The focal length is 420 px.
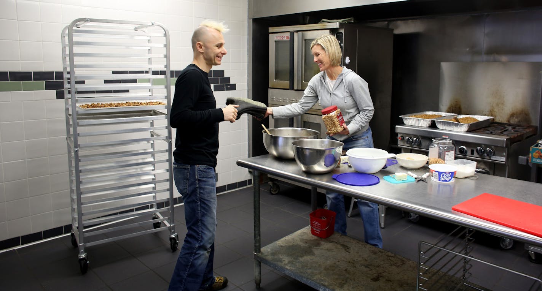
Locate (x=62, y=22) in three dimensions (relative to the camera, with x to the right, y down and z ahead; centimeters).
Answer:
(-183, -108, 367)

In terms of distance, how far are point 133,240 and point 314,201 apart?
5.58 ft

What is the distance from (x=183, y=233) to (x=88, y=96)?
1508 millimetres

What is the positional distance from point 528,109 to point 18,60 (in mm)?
4552

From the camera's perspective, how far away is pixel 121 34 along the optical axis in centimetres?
338

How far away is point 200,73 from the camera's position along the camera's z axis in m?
2.47

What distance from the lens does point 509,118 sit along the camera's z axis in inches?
159

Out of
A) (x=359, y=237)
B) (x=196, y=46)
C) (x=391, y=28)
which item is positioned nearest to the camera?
(x=196, y=46)

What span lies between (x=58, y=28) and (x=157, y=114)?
1136 mm

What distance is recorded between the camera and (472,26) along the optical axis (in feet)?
13.7

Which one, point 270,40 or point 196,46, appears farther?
point 270,40

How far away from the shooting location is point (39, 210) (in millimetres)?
3744

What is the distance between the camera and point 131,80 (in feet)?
13.7

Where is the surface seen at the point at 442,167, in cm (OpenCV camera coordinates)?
(93, 12, 228)

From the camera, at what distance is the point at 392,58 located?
4820 mm

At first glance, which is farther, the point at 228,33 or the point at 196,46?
the point at 228,33

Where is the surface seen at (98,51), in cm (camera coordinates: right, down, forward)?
(-162, -89, 390)

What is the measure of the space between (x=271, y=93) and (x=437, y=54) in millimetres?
1894

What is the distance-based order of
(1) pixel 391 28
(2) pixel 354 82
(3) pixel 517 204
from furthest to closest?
(1) pixel 391 28 > (2) pixel 354 82 > (3) pixel 517 204

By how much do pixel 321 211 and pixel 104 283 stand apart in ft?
5.52

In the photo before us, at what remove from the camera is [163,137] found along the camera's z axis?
3.55 m

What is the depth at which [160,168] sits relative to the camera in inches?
170
